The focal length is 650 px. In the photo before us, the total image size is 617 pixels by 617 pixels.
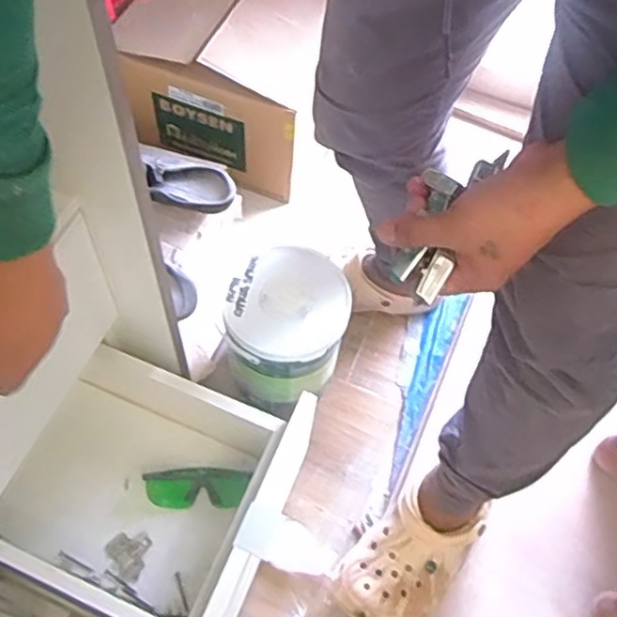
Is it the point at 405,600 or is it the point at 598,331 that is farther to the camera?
the point at 405,600

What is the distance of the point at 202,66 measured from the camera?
1.03 metres

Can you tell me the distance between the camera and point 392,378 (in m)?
1.08

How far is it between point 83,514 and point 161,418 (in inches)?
6.35

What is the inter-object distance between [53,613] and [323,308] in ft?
1.75

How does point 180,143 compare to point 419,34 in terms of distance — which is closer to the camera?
point 419,34

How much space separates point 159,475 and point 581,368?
0.55 metres

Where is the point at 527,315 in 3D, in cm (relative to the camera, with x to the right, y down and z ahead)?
(17.0, 0.5, 51.5)

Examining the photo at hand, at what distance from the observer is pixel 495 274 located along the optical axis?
464mm

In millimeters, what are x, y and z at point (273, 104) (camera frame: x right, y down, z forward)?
(-55, -323, 1023)

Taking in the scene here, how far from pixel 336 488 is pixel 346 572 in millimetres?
152

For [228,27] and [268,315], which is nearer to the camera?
[268,315]

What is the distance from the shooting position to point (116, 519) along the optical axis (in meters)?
0.88

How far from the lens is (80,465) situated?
87.4 cm

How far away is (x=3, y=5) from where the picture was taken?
0.28 metres

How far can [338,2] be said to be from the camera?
1.963 ft

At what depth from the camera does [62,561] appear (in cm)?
84.0

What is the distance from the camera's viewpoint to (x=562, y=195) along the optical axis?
41.5cm

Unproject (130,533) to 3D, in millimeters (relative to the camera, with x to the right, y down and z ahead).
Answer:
(-235, 296, 866)

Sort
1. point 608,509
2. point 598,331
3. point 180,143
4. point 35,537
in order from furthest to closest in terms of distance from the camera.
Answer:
point 180,143 → point 608,509 → point 35,537 → point 598,331

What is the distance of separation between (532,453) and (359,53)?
1.447ft

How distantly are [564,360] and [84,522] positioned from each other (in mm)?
646

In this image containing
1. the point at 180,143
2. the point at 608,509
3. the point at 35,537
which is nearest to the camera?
the point at 35,537
